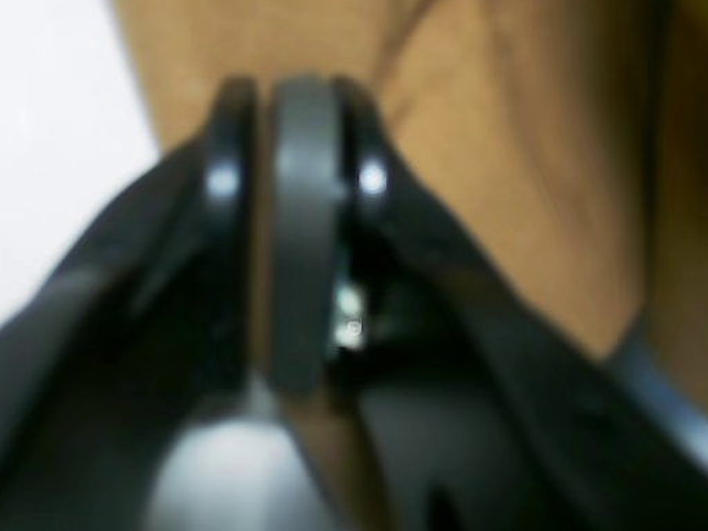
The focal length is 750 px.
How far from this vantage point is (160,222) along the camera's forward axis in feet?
0.286

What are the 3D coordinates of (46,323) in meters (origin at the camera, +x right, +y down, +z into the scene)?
(-0.030, 0.006, 0.071)

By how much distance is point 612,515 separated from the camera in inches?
2.29

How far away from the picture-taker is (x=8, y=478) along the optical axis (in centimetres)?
5.8

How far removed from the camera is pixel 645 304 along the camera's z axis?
0.186 metres

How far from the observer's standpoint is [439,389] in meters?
0.082

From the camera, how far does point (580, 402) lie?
0.226 feet

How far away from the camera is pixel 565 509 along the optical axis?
2.37 inches

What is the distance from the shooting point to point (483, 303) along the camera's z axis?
79 mm

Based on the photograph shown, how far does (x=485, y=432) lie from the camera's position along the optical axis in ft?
0.237
